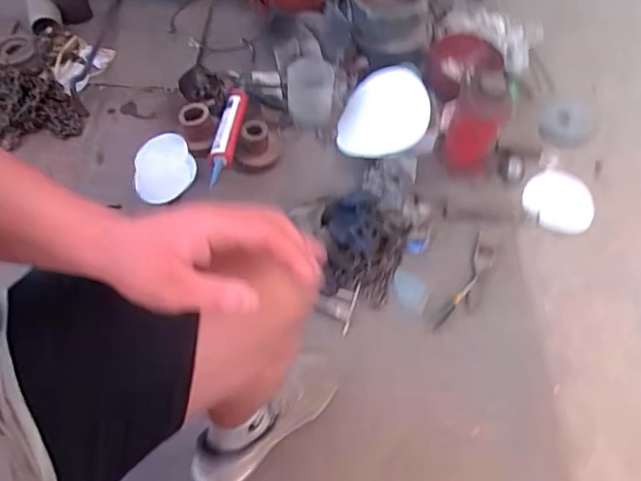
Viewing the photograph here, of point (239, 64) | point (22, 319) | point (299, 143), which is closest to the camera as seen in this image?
point (22, 319)

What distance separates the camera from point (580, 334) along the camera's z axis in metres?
1.076

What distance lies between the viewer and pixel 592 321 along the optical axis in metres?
1.094

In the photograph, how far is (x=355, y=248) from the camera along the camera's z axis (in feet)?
3.631

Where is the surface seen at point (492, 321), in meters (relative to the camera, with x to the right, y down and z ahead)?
(0.362, 0.171, 1.084)

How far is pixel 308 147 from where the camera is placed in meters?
1.343

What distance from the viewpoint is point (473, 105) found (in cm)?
113.1

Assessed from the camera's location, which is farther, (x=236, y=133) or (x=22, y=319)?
(x=236, y=133)

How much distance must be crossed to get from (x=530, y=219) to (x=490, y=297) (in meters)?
0.237

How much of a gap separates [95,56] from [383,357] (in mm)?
1234

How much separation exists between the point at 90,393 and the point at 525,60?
1.418m

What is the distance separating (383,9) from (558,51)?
54.6 cm

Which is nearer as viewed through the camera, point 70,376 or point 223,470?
point 70,376

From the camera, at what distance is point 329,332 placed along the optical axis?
108.3 centimetres

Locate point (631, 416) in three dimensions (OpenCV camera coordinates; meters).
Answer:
(0.604, 0.342, 1.002)

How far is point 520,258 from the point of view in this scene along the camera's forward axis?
1147mm

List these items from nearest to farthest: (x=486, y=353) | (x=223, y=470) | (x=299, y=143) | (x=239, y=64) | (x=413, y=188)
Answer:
(x=223, y=470), (x=486, y=353), (x=413, y=188), (x=299, y=143), (x=239, y=64)

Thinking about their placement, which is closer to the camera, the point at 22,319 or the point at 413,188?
the point at 22,319

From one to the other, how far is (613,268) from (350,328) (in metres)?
0.623

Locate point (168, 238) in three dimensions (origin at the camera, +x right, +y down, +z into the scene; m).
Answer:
(-0.114, -0.002, 0.386)

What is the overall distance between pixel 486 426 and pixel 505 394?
0.075 m

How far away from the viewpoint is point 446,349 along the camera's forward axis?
1.067 metres

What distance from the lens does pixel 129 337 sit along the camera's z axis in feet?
1.868
